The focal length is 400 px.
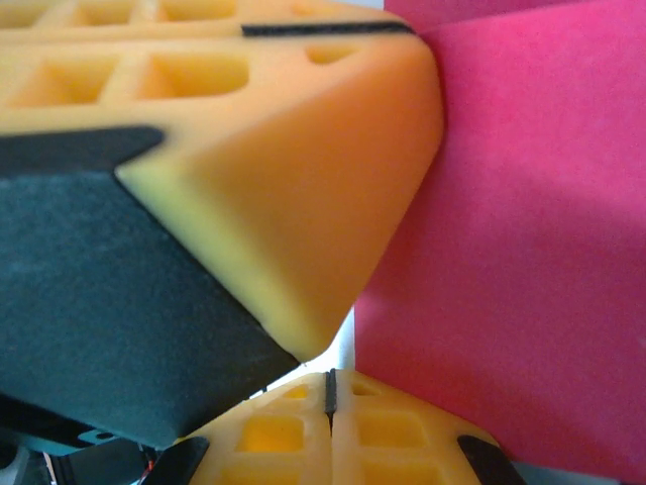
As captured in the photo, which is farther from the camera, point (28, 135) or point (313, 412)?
point (313, 412)

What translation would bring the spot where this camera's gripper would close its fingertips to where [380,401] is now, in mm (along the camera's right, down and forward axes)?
(9, -6, -19)

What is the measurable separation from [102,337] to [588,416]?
60 mm

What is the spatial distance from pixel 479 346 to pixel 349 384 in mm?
30

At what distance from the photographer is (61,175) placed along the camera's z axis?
2.9 cm

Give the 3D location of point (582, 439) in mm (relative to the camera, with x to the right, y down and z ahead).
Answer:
(35, 26, 53)

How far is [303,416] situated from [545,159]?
2.16 inches

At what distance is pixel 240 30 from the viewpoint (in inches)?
1.88

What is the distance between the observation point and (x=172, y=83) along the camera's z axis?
45 mm

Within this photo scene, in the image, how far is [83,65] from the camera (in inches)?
1.69

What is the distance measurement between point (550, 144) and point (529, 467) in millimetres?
48

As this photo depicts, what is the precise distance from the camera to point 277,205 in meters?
0.039

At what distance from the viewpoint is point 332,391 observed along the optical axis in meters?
0.078

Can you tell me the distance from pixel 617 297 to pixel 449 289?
0.076 feet

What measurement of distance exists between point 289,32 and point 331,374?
66mm

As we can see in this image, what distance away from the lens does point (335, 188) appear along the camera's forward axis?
0.045 meters

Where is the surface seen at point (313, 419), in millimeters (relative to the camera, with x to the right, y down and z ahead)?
(-2, 30, 68)

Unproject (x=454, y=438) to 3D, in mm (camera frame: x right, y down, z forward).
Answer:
(21, 30, 62)

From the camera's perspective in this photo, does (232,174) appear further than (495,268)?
No

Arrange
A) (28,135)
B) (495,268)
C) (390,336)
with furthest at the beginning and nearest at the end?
(390,336) > (495,268) > (28,135)

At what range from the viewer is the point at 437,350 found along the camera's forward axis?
2.73 inches

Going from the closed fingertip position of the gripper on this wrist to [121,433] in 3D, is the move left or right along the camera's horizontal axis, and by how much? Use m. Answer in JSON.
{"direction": "left", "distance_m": 0.032}

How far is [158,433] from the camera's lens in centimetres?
6.2

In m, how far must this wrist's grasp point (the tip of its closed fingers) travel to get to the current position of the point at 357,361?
0.012

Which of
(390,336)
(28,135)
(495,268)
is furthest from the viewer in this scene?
(390,336)

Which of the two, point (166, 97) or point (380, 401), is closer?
point (166, 97)
